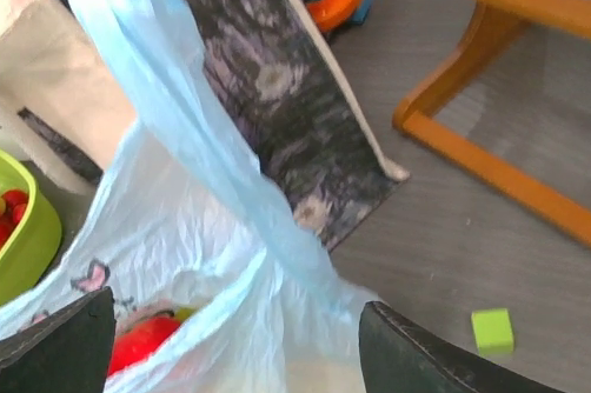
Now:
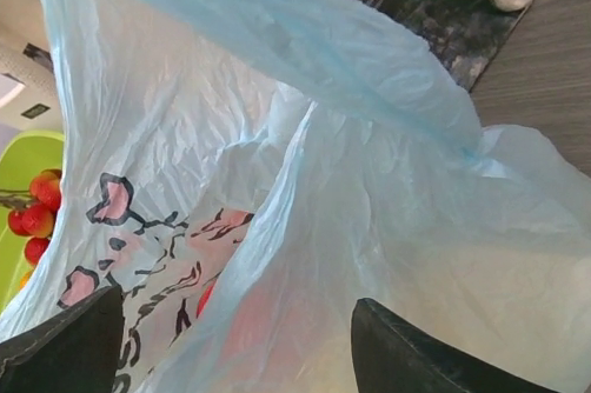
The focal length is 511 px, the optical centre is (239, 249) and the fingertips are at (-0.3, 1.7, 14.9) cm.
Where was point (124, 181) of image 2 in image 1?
[106, 268]
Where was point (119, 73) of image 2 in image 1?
[132, 200]
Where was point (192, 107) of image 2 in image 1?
[169, 236]
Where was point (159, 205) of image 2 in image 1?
[123, 290]
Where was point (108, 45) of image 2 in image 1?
[133, 181]
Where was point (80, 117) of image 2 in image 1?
[98, 219]
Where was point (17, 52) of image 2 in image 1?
[15, 115]
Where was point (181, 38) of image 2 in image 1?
[178, 190]
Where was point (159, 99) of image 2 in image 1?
[149, 224]
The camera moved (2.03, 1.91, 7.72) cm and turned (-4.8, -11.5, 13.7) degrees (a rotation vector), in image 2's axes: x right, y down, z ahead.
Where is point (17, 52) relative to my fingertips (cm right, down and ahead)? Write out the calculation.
Match in image 1: (15, 115)
Lens distortion: small
With the camera's turn undone = (15, 115) rotated by (4.8, 11.5, -13.7) degrees = (96, 122)
Disparity in x = 96 - 17 = 79 px
Pixels from centre = 96 - 239 = -143 px
Depth = (focal length * move right - pixels from centre * move ahead) / disparity = (511 * 2.03 - (-143) * 7.72) / 79 = (1037.33 - (-1103.96)) / 79 = 2141.29 / 79 = 27.1 cm
Right of the camera ≈ -11.9 cm
Down from the camera ≈ -10.6 cm
Offset = (right, down, depth) - fingertips = (-11.9, -10.6, 27.1) - (-0.3, 1.7, 14.9) = (-11.6, -12.3, 12.2) cm
Would the fingertips close on that exact spot? no
